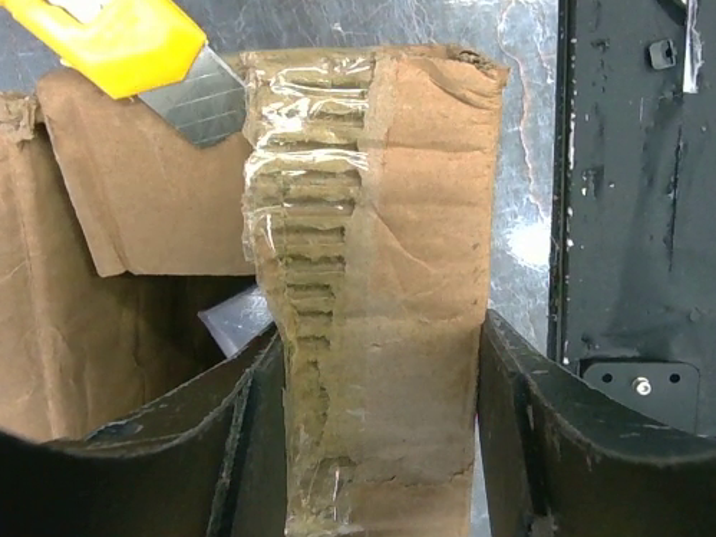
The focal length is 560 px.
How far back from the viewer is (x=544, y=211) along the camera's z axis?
32.6 centimetres

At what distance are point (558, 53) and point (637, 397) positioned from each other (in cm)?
21.0

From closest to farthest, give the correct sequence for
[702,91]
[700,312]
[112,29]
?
[112,29]
[702,91]
[700,312]

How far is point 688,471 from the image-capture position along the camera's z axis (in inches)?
1.63

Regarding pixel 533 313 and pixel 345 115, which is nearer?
pixel 345 115

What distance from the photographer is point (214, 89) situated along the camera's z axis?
12.3 centimetres

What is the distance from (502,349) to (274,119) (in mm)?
67

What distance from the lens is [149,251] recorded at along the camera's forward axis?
14.8 centimetres

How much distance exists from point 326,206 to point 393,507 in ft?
0.242

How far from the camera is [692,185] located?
0.307 meters

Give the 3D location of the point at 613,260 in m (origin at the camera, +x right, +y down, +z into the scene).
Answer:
(0.152, -0.005, 0.326)

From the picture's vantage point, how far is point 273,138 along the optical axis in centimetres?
11.9

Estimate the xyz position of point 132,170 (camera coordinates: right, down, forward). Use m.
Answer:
(-0.055, -0.024, 0.139)

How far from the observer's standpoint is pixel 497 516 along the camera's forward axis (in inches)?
4.35

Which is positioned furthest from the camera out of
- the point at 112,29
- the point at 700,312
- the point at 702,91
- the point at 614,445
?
the point at 700,312

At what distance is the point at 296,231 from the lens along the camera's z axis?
0.122m

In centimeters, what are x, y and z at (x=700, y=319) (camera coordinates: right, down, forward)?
(20.7, 3.1, 32.5)

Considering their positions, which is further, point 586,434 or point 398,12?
point 398,12

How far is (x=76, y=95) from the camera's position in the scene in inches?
5.24

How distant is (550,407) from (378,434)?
58 millimetres

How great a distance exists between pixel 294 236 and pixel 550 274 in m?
0.250

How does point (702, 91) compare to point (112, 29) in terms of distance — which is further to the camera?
point (702, 91)

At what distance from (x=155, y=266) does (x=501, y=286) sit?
23.9 centimetres
